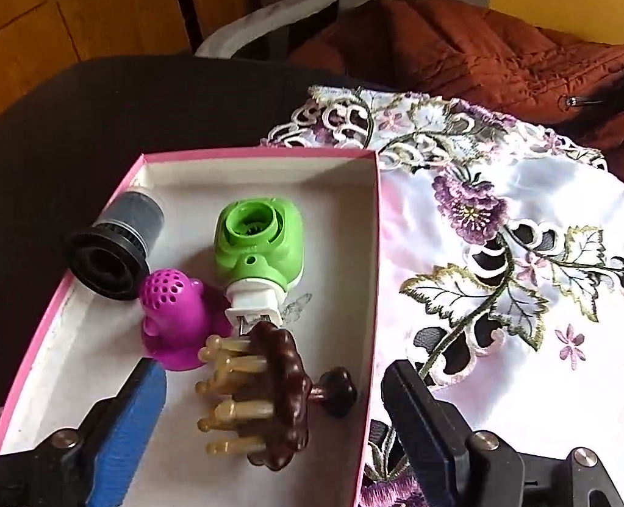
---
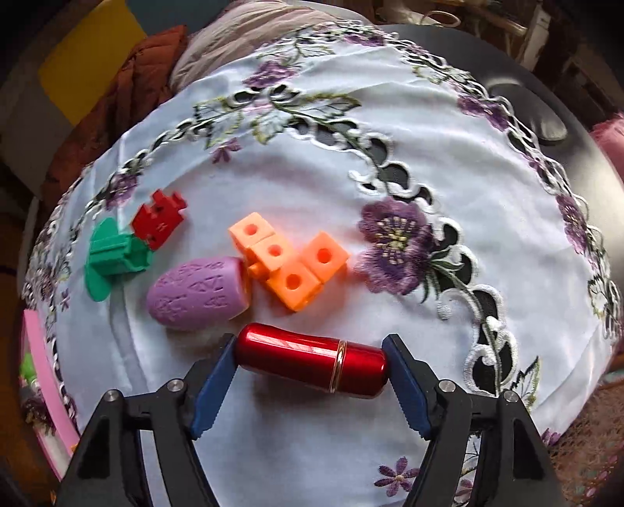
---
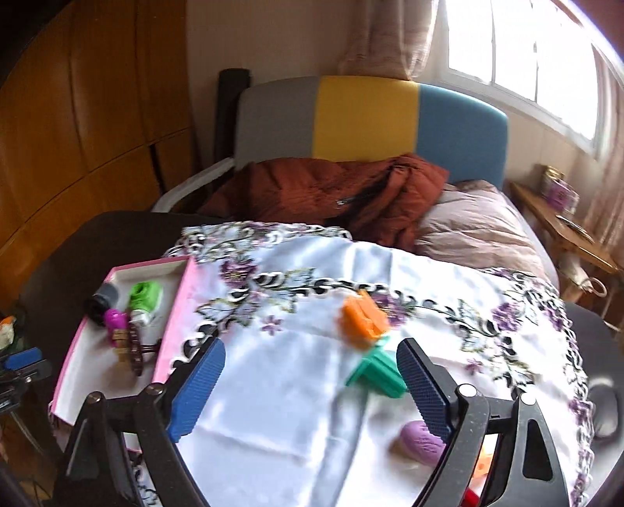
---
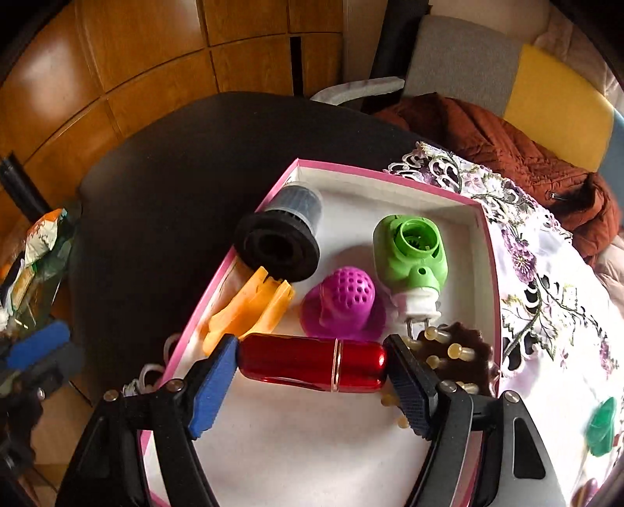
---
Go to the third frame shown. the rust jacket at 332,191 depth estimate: 63 cm
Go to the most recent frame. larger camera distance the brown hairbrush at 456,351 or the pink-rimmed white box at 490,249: the pink-rimmed white box
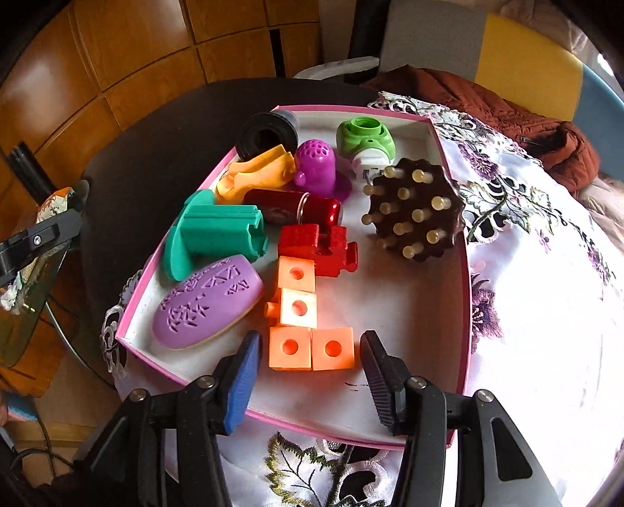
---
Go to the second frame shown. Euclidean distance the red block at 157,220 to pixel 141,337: 9 cm
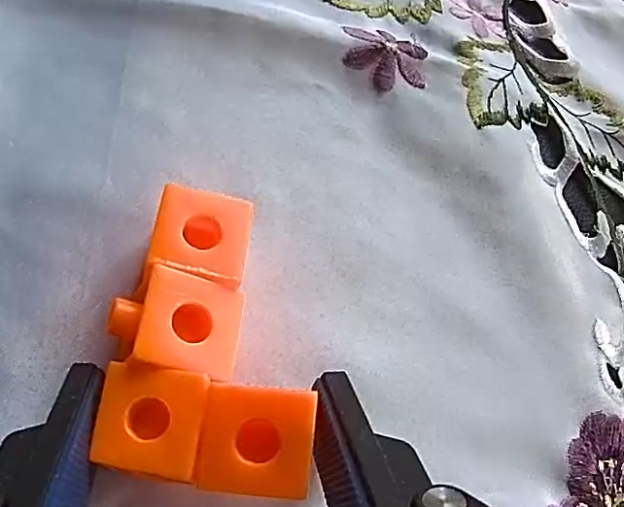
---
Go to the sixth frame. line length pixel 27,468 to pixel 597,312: 16 cm
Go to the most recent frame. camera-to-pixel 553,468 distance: 14 cm
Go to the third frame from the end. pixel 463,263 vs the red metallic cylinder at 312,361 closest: the red metallic cylinder at 312,361
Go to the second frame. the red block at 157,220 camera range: 15 cm
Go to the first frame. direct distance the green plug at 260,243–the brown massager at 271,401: 9 cm
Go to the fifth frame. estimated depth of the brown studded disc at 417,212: 11 cm
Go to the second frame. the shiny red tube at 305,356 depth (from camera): 10 cm
